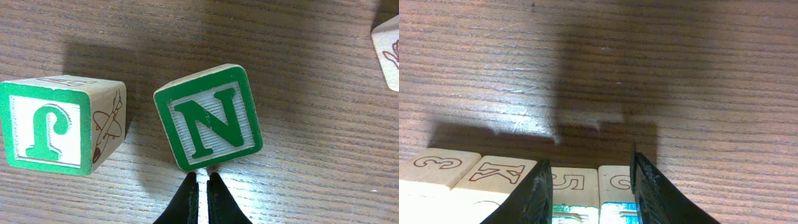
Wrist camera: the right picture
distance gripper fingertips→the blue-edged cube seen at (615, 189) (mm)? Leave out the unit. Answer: 17
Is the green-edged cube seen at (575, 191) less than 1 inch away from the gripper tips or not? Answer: yep
